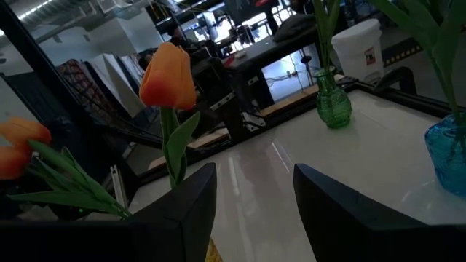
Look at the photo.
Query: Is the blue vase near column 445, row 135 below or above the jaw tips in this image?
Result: above
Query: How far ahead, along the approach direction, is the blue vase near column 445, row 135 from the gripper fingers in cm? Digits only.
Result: 16.6
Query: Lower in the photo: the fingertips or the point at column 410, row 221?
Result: the point at column 410, row 221
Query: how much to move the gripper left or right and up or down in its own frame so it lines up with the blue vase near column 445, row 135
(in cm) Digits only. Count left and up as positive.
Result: -24.2, -4.7
